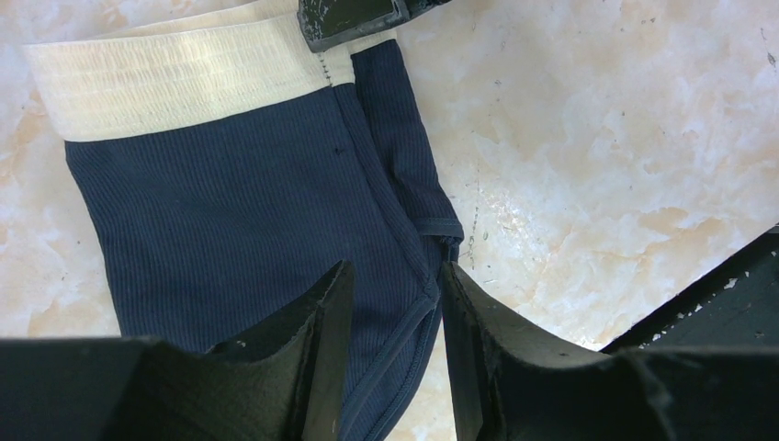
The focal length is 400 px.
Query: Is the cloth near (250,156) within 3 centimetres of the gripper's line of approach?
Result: no
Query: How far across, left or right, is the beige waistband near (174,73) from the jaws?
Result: left by 9.1 centimetres
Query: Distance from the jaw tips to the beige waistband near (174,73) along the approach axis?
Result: 6.8 centimetres
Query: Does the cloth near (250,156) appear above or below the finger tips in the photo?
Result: above
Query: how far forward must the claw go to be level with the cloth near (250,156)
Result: 5.2 centimetres
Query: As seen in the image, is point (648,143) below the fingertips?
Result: no
